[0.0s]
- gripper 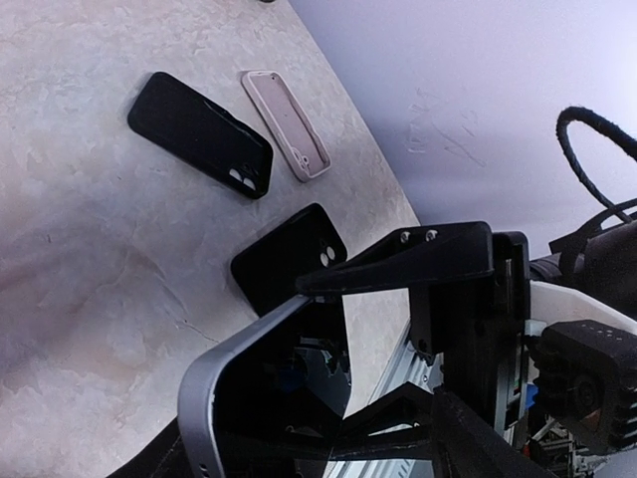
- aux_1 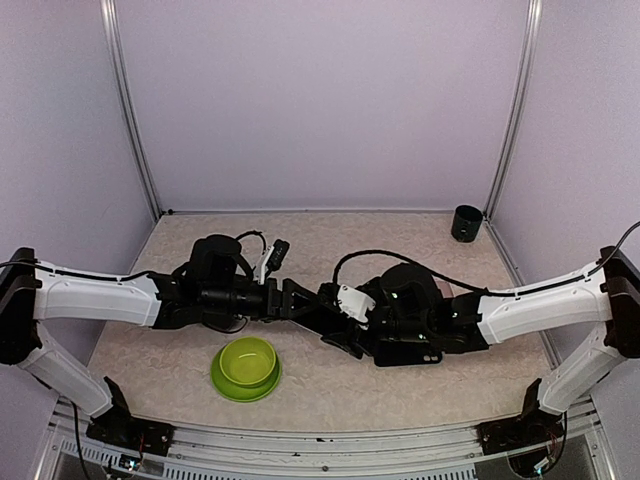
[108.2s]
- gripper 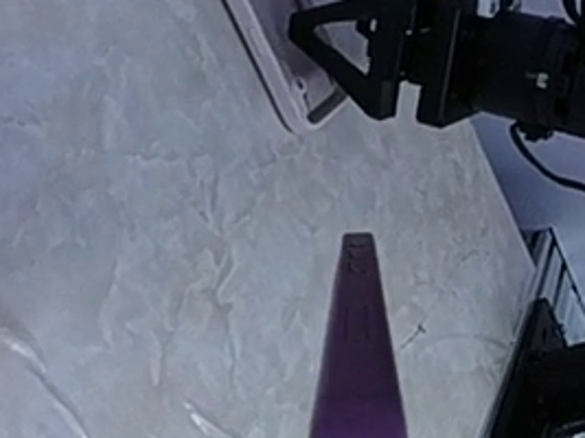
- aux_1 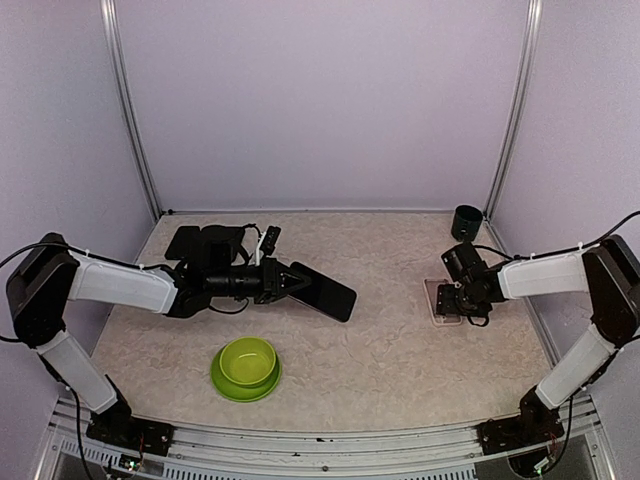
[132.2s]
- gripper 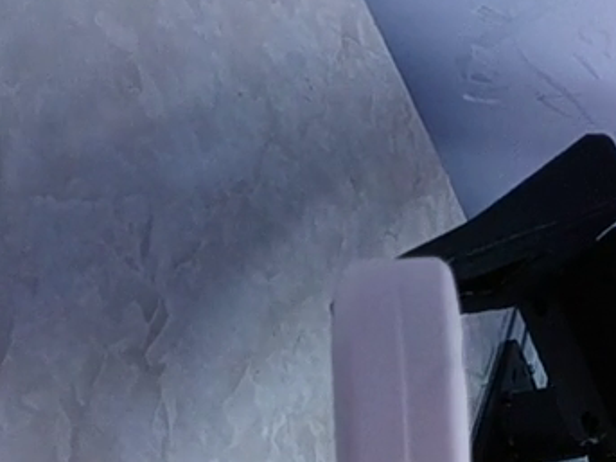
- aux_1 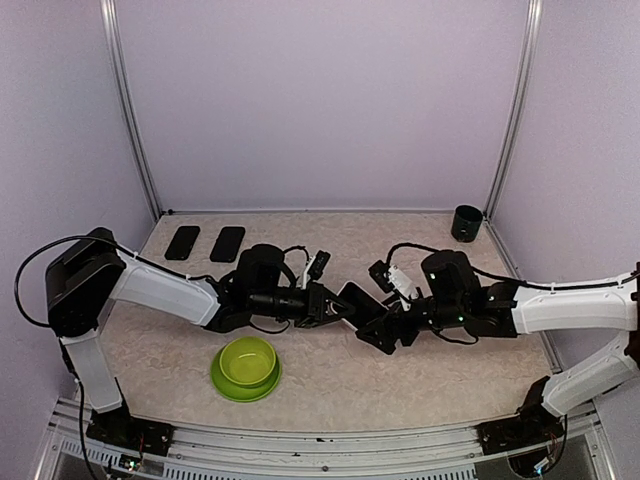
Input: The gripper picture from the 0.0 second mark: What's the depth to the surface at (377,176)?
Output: ~57.0 centimetres
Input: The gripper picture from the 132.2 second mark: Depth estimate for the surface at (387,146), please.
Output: ~47.3 centimetres
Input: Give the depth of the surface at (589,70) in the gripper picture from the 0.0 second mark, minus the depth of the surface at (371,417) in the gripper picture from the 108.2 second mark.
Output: 36.3 centimetres
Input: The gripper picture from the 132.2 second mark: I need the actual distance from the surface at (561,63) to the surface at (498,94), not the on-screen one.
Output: ~7.0 centimetres
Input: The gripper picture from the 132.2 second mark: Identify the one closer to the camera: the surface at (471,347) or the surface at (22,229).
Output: The surface at (22,229)
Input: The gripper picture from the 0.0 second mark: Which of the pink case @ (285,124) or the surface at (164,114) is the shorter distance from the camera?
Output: The surface at (164,114)
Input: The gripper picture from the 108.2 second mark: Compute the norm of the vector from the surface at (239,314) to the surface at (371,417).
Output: ~27.4 centimetres
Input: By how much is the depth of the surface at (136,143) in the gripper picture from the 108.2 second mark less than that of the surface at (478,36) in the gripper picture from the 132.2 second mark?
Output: 25.8 centimetres
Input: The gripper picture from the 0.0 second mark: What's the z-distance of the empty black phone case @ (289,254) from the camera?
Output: ~34.3 centimetres
